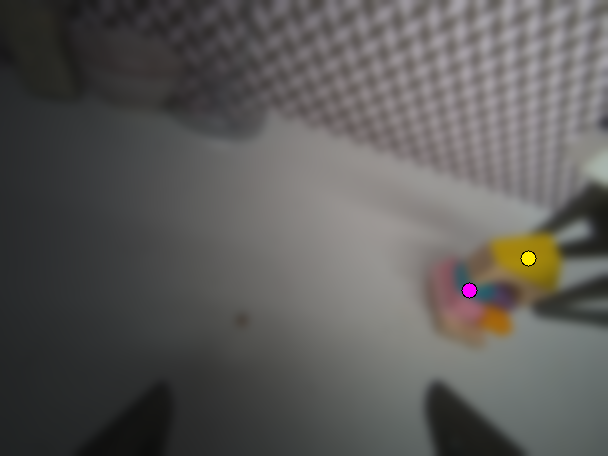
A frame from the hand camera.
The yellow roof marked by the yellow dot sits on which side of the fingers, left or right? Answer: right
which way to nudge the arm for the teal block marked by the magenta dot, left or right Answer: right
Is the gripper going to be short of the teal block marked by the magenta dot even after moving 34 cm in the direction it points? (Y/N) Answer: N
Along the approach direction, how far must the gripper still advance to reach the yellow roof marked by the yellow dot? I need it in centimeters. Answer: 13.3 cm
